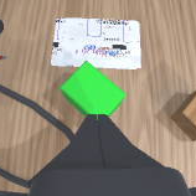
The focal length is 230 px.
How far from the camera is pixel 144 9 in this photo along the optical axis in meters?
0.23

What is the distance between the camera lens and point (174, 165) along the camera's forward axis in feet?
0.63

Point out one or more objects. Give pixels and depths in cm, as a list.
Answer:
- card (97,43): 21.6 cm
- block (92,92): 16.5 cm

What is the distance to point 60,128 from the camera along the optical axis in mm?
192

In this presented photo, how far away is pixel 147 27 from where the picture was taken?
222 mm
